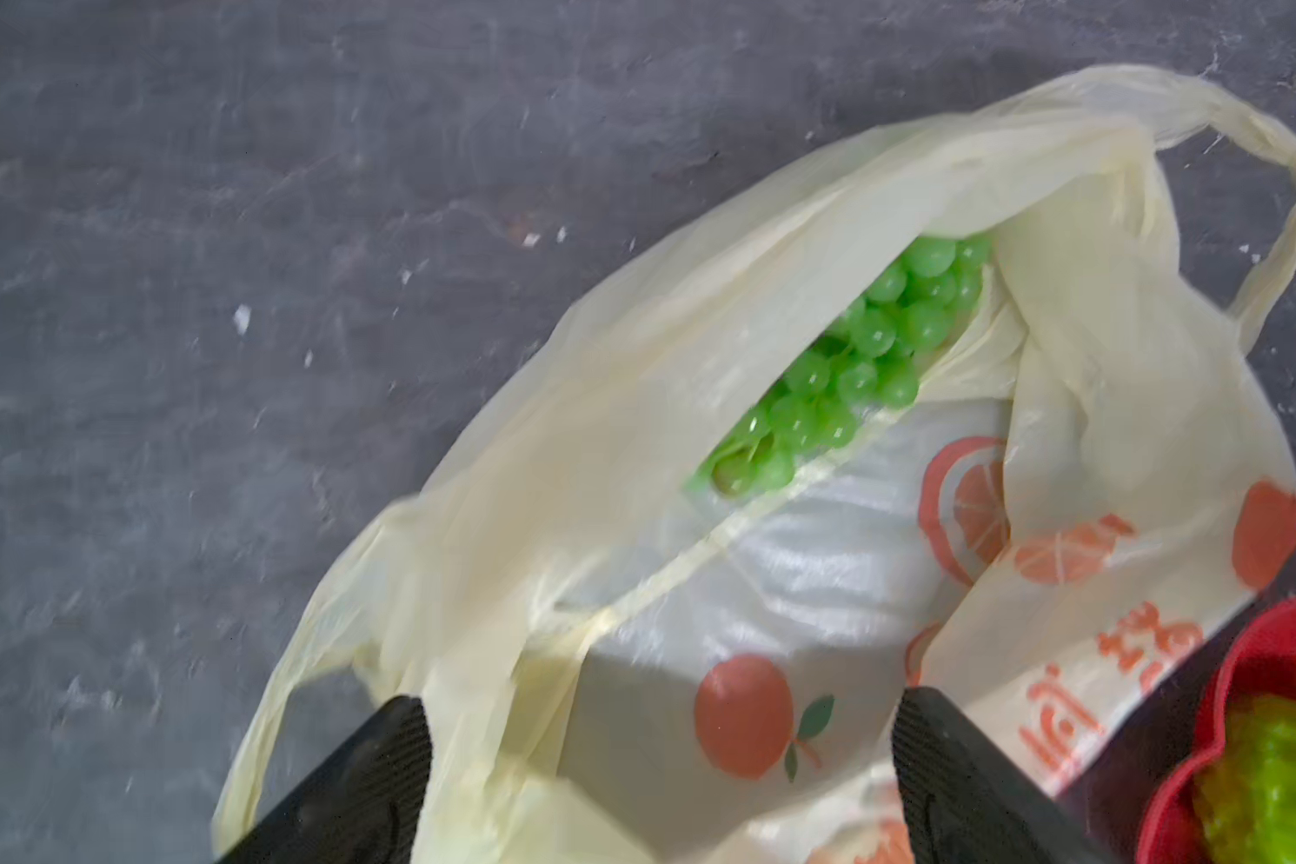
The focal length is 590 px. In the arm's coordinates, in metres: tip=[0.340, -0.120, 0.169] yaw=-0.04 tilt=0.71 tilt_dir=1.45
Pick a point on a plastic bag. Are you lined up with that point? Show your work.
Plastic bag: pixel (609, 588)
Going straight down, the gripper lands at: (632, 626)
Error right in the picture: about -0.010 m
Error up in the picture: about 0.015 m
Picture right, in the arm's axes = (cos(yaw), sin(yaw)) = (cos(-0.04), sin(-0.04)) = (0.999, -0.040)
Picture up, in the arm's axes = (-sin(yaw), cos(yaw)) = (0.040, 0.999)
Move = error right * picture right + error up * picture up = -0.010 * (0.999, -0.040) + 0.015 * (0.040, 0.999) = (-0.009, 0.015) m
Target = tip + move = (0.340, -0.120) + (-0.009, 0.015) = (0.331, -0.105) m
Length of the move = sqrt((-0.009)^2 + 0.015^2) = 0.017 m
Lined up (within 0.02 m)? 0.017 < 0.02, so yes
